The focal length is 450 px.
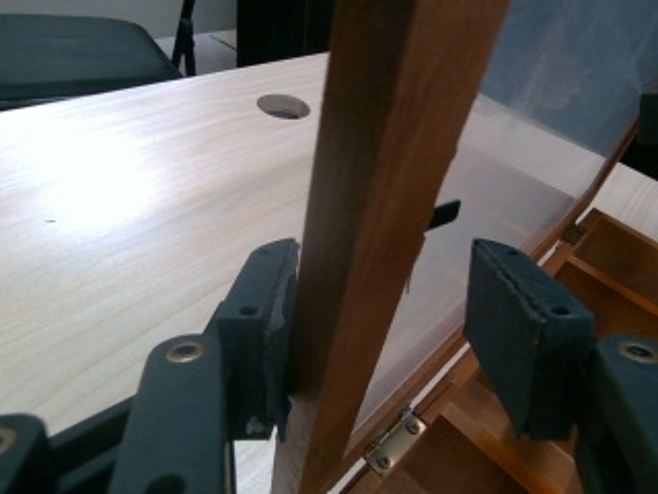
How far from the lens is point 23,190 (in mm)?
274

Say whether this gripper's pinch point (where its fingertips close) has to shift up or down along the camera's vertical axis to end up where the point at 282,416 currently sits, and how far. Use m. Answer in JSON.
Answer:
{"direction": "down", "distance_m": 0.024}

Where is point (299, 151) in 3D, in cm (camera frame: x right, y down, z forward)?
(-2.4, -7.8, 36.6)

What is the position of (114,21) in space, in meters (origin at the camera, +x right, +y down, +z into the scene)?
(-0.527, -0.553, 1.100)

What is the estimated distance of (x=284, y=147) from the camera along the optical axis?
0.365 metres

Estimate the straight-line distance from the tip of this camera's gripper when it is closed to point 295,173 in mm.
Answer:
238

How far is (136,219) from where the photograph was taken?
27.4cm

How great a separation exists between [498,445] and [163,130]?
1.039ft

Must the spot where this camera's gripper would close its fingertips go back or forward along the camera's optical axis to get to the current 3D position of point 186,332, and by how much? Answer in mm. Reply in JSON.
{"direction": "forward", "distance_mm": 111}

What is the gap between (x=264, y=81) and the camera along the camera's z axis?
454mm

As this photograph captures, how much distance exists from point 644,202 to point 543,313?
1.427 ft

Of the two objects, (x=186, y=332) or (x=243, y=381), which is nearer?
(x=243, y=381)

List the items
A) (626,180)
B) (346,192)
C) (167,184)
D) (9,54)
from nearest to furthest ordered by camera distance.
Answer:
1. (346,192)
2. (167,184)
3. (626,180)
4. (9,54)

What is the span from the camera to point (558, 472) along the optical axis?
0.658 feet

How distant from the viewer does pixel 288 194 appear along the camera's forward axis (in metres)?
0.319

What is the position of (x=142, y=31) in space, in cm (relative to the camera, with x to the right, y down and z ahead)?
(-45.2, -52.3, 109.1)

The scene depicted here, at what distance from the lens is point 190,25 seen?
957 millimetres

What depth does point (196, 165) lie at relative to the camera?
1.068 ft

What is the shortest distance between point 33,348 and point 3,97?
31.36 inches

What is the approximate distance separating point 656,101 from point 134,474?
0.233 m

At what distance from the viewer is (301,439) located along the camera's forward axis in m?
0.086

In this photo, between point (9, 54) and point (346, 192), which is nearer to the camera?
point (346, 192)

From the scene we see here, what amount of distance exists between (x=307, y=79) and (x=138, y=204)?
26.4 centimetres

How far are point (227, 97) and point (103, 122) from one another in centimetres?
11.1

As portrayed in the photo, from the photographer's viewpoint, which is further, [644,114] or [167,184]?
[167,184]

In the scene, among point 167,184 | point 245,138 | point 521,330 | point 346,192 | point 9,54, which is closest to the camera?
point 346,192

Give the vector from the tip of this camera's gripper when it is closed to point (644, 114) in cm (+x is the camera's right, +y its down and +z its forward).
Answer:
(12.9, -6.7, 8.1)
